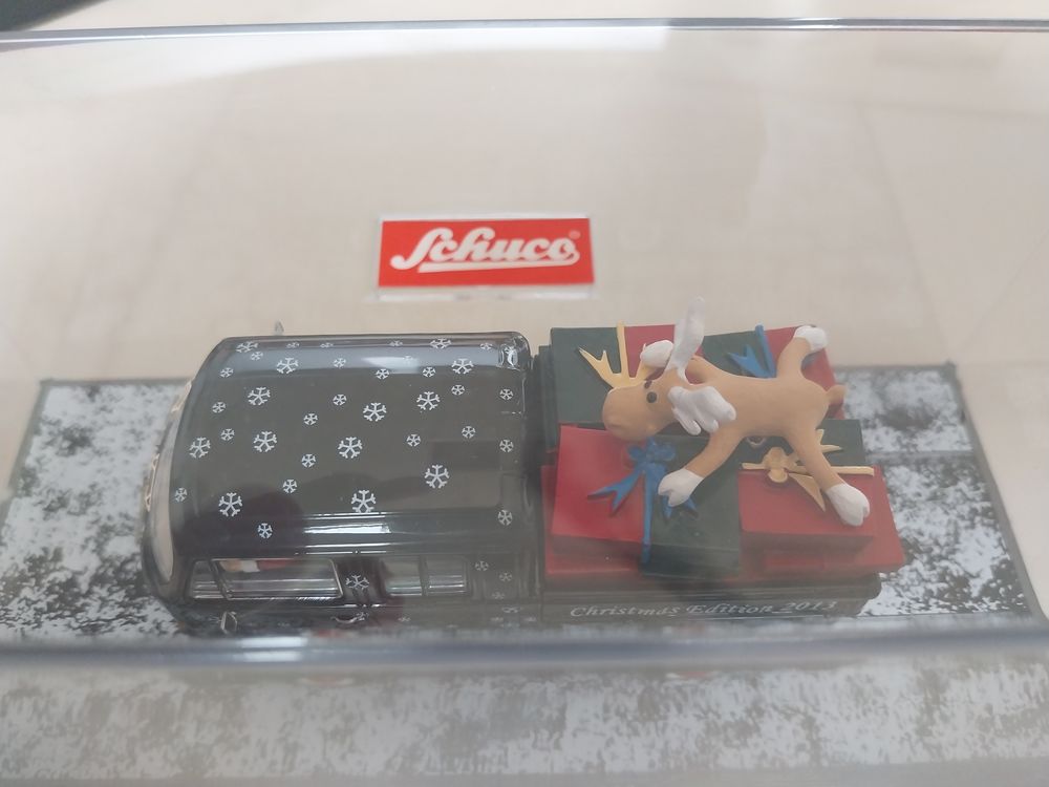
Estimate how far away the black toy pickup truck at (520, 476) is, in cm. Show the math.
Edge pixels: (144, 500), (886, 481)
True size ≈ 11.0 cm
Size in the image = √((886 − 144)² + (500 − 481)²) = 742 px
Focal length ≈ 790 px
Depth = focal length × true size / size in the image = 790 × 11.0 / 742 = 11.7 cm
